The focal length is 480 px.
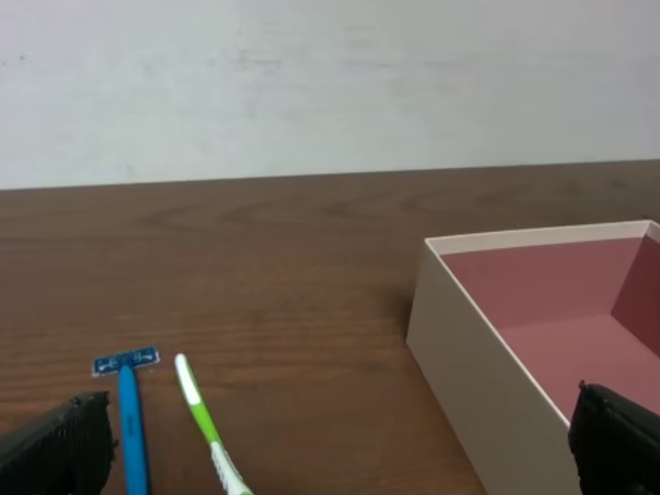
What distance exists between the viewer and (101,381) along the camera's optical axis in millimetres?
320

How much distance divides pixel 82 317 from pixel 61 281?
5.8 cm

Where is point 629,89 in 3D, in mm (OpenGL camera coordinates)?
(433, 228, -687)

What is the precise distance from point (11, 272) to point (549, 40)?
26.03 inches

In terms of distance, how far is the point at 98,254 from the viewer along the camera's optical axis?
44.9cm

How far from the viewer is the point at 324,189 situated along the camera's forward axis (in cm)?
60.1

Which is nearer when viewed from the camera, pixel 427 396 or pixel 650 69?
pixel 427 396

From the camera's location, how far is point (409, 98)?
0.61 meters

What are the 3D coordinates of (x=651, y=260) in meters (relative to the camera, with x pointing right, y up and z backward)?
(0.241, -0.010, -0.358)

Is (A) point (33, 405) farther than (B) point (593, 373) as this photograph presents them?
No

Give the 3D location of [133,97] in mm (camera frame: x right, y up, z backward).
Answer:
(-218, 166, -532)

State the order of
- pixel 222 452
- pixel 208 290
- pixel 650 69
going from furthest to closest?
pixel 650 69
pixel 208 290
pixel 222 452

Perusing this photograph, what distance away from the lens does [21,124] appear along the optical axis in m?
0.52

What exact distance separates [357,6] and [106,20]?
0.27 m

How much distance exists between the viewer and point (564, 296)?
380 millimetres

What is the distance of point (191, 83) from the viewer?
0.54 meters

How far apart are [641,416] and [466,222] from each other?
485mm

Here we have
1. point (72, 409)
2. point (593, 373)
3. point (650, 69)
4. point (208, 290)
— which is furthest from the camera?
point (650, 69)

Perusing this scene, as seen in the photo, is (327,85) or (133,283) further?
(327,85)

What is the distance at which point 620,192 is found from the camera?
645mm

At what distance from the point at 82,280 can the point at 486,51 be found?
52.9 centimetres

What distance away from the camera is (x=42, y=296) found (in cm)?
39.1

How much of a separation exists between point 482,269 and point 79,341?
29.4 cm
